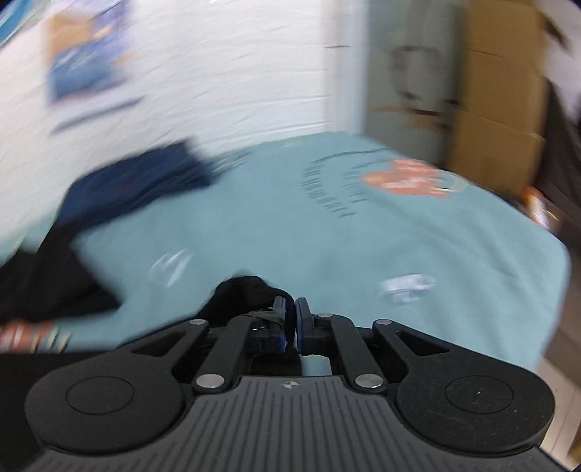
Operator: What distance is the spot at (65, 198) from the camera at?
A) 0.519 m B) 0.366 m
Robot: B
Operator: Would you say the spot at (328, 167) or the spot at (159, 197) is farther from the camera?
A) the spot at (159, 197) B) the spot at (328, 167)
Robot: B
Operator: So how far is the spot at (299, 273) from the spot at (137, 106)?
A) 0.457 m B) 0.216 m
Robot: A
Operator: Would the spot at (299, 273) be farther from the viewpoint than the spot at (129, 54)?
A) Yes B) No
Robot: B
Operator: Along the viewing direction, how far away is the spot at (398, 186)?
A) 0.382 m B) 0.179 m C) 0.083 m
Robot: A
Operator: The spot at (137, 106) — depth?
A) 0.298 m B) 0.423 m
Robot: B
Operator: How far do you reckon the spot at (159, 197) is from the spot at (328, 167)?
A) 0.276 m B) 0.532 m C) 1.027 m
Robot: A
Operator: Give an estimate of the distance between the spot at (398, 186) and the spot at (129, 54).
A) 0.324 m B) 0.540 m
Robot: B
